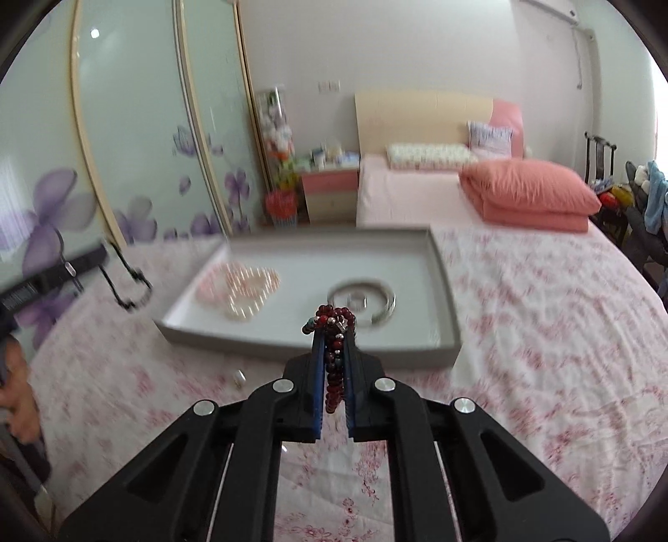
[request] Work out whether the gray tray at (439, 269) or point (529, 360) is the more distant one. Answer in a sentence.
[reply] The gray tray at (439, 269) is further.
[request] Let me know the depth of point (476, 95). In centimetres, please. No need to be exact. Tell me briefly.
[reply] 157 centimetres.
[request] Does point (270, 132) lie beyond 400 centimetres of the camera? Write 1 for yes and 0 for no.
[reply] 0
